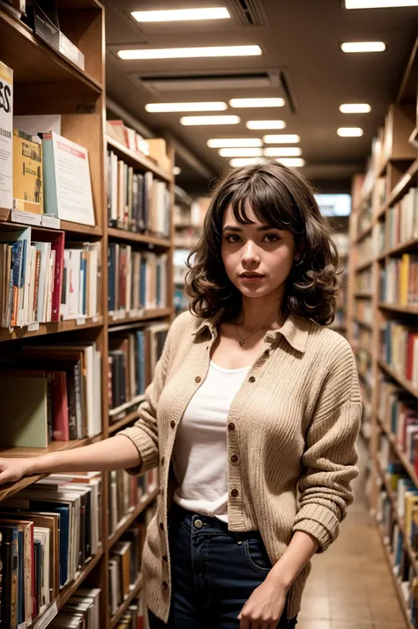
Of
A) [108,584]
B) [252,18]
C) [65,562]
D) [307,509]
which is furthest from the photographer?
[252,18]

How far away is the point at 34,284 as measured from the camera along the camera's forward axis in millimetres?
1668

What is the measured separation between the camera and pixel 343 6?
9.07 ft

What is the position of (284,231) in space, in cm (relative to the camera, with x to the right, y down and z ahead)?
(17, -19, 143)

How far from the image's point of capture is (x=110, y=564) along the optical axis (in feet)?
8.39

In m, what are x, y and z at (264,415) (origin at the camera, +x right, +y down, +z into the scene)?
(0.12, 0.22, 1.34)

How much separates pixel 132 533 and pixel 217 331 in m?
1.73

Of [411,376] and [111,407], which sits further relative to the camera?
[411,376]

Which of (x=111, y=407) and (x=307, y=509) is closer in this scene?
(x=307, y=509)

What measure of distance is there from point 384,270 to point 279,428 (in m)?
3.11

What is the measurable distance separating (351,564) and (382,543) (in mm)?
399

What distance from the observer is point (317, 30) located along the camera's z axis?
307cm

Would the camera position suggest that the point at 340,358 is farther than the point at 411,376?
No

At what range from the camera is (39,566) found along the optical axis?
169cm

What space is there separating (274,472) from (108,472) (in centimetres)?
120

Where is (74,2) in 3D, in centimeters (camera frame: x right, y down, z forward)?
(-46, -106, 212)

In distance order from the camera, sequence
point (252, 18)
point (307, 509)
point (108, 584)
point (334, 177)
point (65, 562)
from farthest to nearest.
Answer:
point (334, 177) → point (252, 18) → point (108, 584) → point (65, 562) → point (307, 509)

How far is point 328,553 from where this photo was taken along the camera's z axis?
3.82 meters

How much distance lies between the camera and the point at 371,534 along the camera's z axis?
4.12 m

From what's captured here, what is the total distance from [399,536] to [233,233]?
2539 millimetres

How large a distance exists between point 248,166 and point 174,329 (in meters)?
0.46

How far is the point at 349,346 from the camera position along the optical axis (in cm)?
143

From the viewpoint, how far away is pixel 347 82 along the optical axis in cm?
392
